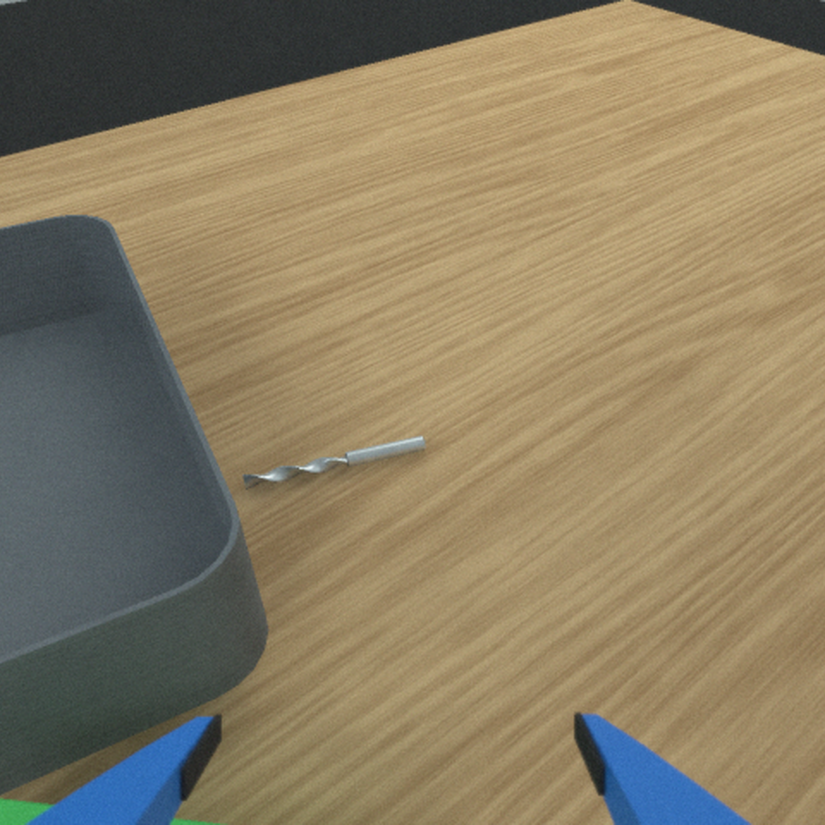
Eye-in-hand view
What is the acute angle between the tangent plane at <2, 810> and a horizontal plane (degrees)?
2 deg
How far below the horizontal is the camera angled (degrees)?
42 deg
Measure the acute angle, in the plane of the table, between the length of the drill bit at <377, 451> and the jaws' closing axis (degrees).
17 deg
